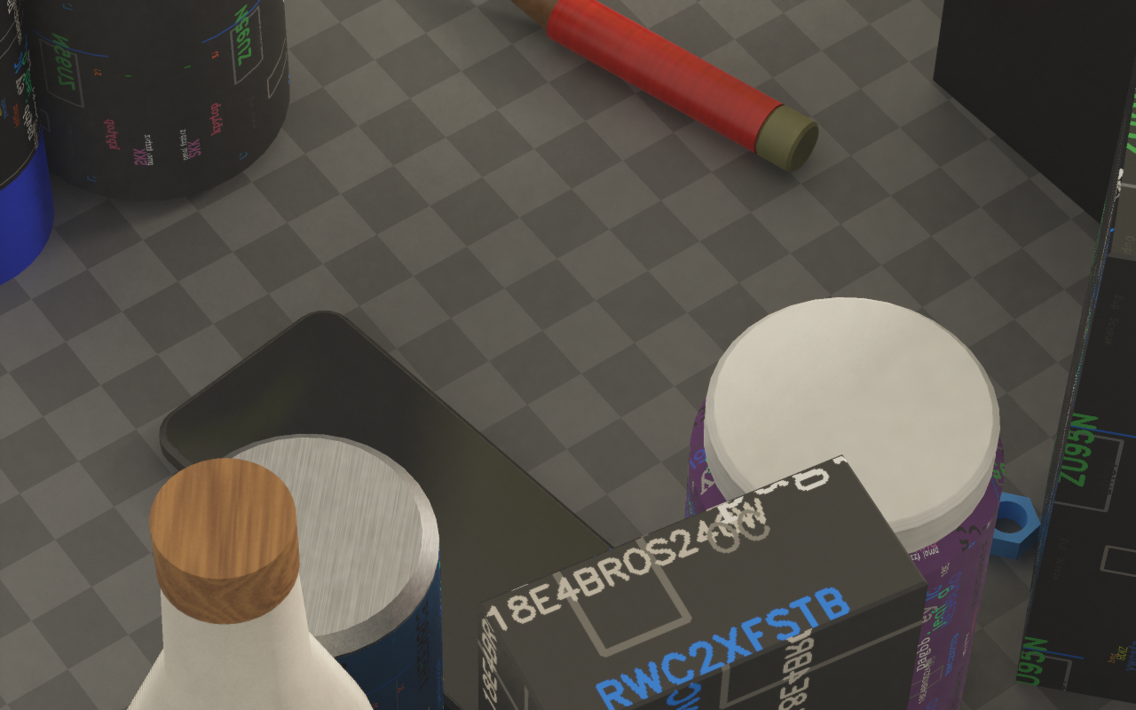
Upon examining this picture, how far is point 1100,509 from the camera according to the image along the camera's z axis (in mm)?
924

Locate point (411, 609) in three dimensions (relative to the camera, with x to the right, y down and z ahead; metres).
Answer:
(-0.037, 0.061, 0.866)

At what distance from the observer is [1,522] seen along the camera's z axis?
3.352 feet

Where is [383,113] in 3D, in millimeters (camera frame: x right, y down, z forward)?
(-56, -74, 1115)

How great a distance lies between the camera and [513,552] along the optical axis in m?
1.01

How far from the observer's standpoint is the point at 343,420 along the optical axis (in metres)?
1.03

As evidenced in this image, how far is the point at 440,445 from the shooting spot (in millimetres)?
1030

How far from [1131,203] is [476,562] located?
0.24m

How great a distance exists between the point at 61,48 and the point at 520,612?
31.4cm

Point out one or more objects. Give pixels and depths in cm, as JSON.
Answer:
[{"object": "nut", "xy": [1024, 518], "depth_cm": 102.1}]

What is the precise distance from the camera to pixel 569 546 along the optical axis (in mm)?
1010

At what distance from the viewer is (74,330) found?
41.84 inches

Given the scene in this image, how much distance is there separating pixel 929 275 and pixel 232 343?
0.21 m

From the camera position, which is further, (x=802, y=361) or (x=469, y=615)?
(x=469, y=615)

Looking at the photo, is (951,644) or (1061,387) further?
(1061,387)

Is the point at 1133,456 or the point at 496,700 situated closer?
the point at 496,700

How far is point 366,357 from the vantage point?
1.05 metres

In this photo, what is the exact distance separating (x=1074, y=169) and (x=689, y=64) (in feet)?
0.40
